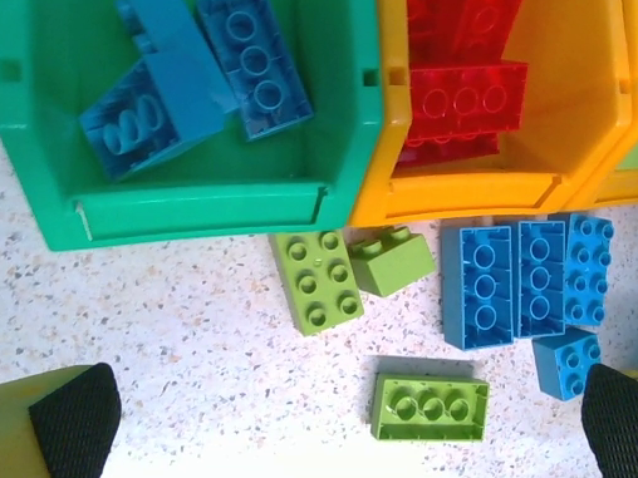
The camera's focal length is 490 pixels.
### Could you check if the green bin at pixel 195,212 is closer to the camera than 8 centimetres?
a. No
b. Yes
a.

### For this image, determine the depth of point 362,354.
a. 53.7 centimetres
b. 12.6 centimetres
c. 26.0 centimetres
c.

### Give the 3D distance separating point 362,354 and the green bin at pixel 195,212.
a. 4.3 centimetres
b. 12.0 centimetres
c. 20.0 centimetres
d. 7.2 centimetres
b.

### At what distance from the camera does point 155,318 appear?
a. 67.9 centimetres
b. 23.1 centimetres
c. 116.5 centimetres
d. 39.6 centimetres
b.

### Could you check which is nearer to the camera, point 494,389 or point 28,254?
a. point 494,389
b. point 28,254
b.

